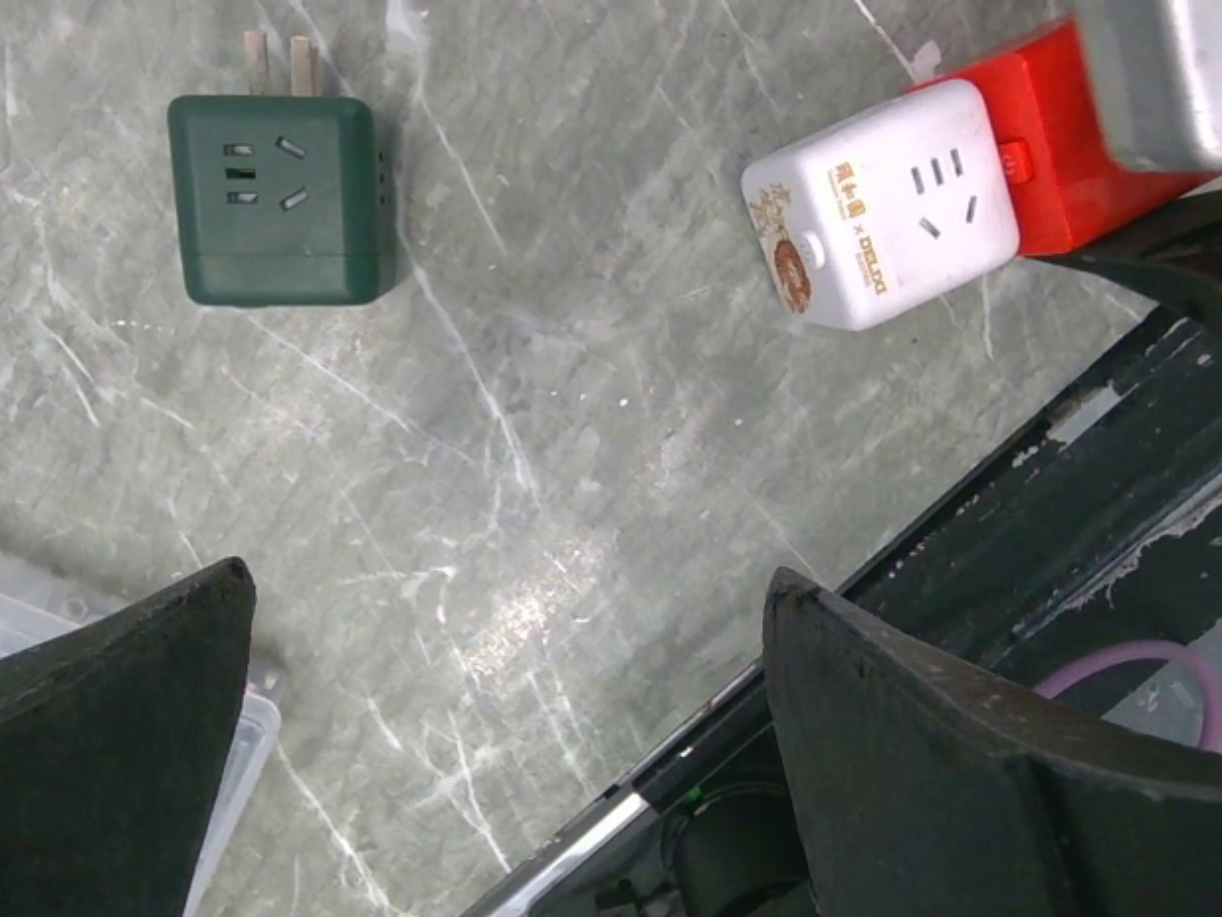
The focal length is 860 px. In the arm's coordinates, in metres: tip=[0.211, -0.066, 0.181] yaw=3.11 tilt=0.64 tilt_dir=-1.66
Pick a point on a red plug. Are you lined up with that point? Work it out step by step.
Red plug: at (1078, 197)
Spot straight below the gripper: (509, 413)
Offset right in the image: about 0.161 m
Offset up in the image: about 0.073 m
Image right, in the arm's axes = (cos(yaw), sin(yaw)) = (cos(3.11), sin(3.11)) = (-1.000, 0.032)
Image up, in the arm's axes = (-sin(yaw), cos(yaw)) = (-0.032, -1.000)
Move = offset right * image right + offset up * image up = 0.161 * (-1.000, 0.032) + 0.073 * (-0.032, -1.000) = (-0.163, -0.068) m
Target = tip + move = (0.211, -0.066) + (-0.163, -0.068) = (0.048, -0.134) m
Length of the move = sqrt((-0.163)^2 + (-0.068)^2) = 0.177 m
Lined up (within 0.02 m)? 0.177 >= 0.02, so no
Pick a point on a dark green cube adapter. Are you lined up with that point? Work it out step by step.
Dark green cube adapter: at (280, 159)
Spot straight below the gripper: (509, 413)
Offset right in the image: about -0.064 m
Offset up in the image: about 0.081 m
Image right, in the arm's axes = (cos(yaw), sin(yaw)) = (cos(3.11), sin(3.11)) = (-1.000, 0.032)
Image up, in the arm's axes = (-sin(yaw), cos(yaw)) = (-0.032, -1.000)
Move = offset right * image right + offset up * image up = -0.064 * (-1.000, 0.032) + 0.081 * (-0.032, -1.000) = (0.061, -0.083) m
Target = tip + move = (0.211, -0.066) + (0.061, -0.083) = (0.272, -0.149) m
Length of the move = sqrt(0.061^2 + (-0.083)^2) = 0.103 m
Lined up (within 0.02 m)? 0.103 >= 0.02, so no
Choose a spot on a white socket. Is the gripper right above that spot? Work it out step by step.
White socket: at (880, 203)
Spot straight below the gripper: (509, 413)
Offset right in the image: about 0.106 m
Offset up in the image: about 0.071 m
Image right, in the arm's axes = (cos(yaw), sin(yaw)) = (cos(3.11), sin(3.11)) = (-1.000, 0.032)
Image up, in the arm's axes = (-sin(yaw), cos(yaw)) = (-0.032, -1.000)
Move = offset right * image right + offset up * image up = 0.106 * (-1.000, 0.032) + 0.071 * (-0.032, -1.000) = (-0.108, -0.068) m
Target = tip + move = (0.211, -0.066) + (-0.108, -0.068) = (0.103, -0.134) m
Length of the move = sqrt((-0.108)^2 + (-0.068)^2) = 0.128 m
Lined up (within 0.02 m)? 0.128 >= 0.02, so no
